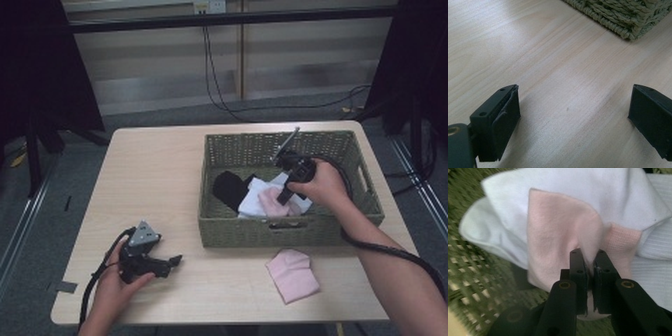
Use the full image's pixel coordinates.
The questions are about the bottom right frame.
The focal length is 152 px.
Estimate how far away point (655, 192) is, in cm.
11.2
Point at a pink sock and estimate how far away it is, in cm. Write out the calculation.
Position in the image: (559, 234)
Opposite edges: (528, 237), (632, 257)
Span in the image = √((632 − 528)² + (257 − 237)²) = 106 px
Physical span ≈ 7.3 cm
Depth = focal length × physical span ÷ span in the image = 152 × 7.3 ÷ 106 = 10.5 cm
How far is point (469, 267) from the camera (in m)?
0.14
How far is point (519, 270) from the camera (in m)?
0.16
